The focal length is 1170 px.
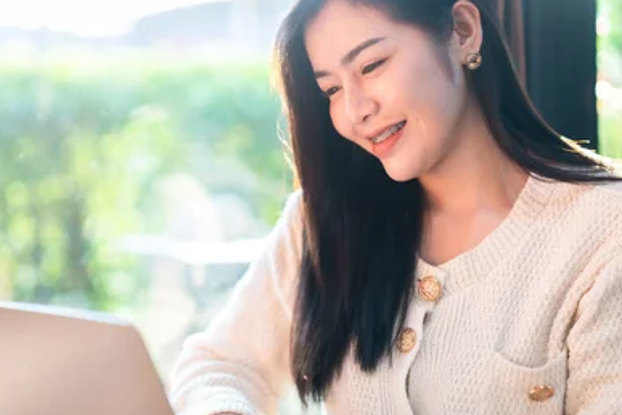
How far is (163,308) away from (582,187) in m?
0.89

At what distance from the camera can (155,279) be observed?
214 centimetres

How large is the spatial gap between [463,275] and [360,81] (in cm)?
29

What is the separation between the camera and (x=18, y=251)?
6.67 feet

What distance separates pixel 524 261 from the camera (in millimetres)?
1522

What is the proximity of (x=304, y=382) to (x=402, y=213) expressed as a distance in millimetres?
282

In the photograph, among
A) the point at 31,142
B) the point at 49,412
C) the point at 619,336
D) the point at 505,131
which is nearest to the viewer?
the point at 49,412

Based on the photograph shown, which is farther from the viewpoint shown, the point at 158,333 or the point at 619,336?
the point at 158,333

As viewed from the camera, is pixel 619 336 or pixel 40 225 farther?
pixel 40 225

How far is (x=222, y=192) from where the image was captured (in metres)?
2.20

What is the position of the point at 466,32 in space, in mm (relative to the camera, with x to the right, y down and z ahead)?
(216, -242, 1647)

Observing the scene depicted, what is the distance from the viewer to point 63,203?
6.77 feet

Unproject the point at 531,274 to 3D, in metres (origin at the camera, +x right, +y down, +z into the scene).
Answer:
(0.28, 0.09, 1.51)

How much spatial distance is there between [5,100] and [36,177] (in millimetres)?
143

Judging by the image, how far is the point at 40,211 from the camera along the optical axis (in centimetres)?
205

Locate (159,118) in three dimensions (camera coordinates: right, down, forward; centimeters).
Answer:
(-28, -16, 215)

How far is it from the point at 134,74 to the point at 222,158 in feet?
0.75

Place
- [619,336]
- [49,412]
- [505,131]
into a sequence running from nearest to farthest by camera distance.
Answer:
1. [49,412]
2. [619,336]
3. [505,131]

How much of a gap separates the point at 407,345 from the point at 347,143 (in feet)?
1.14

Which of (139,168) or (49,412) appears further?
(139,168)

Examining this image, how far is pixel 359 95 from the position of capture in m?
1.58

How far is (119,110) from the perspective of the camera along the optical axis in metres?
2.11

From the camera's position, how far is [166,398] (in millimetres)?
1000
